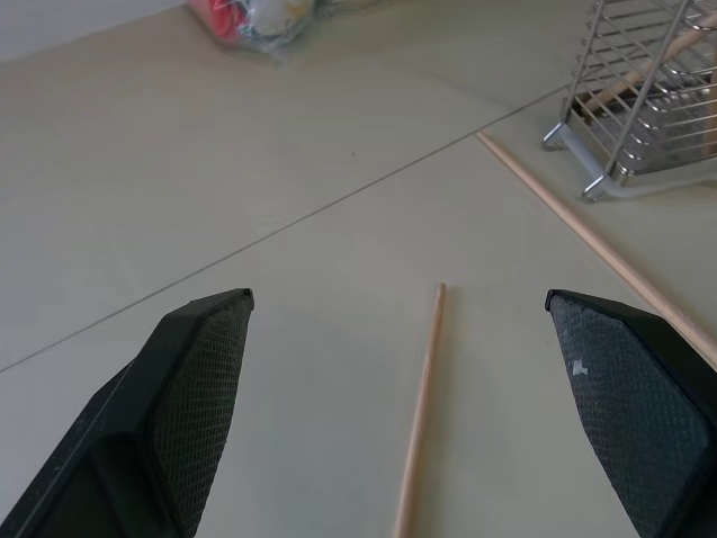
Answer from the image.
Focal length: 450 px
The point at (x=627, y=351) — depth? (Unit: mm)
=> Its depth is about 73 millimetres.
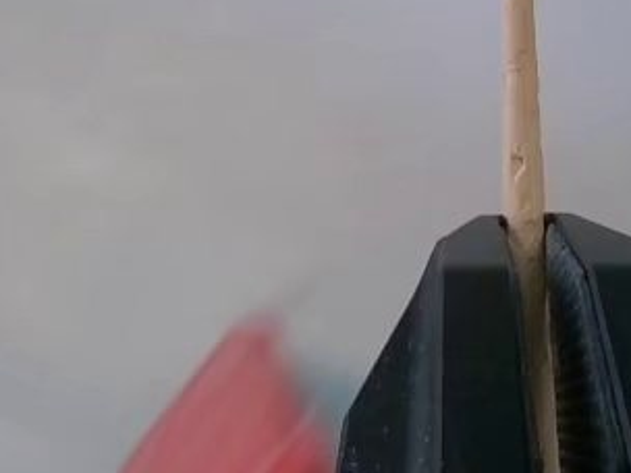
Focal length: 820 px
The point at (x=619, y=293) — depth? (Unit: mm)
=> Its depth is about 72 millimetres.
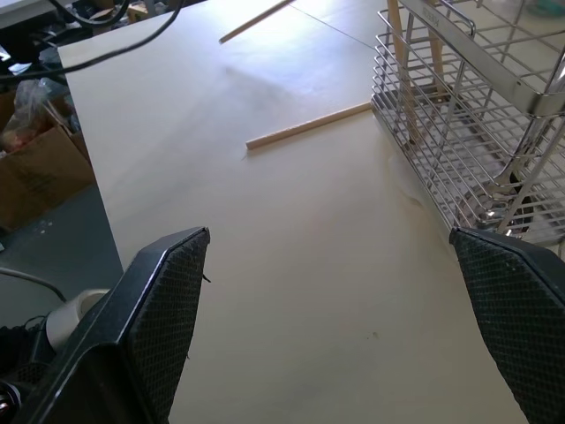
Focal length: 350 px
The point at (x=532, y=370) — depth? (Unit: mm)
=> Its depth is about 66 millimetres.
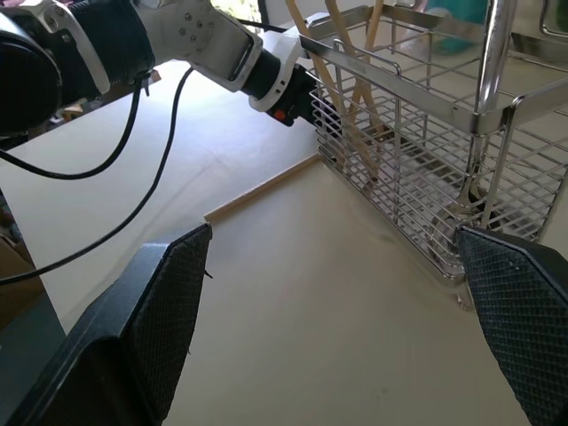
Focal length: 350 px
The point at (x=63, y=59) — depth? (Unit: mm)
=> Its depth is about 235 millimetres.
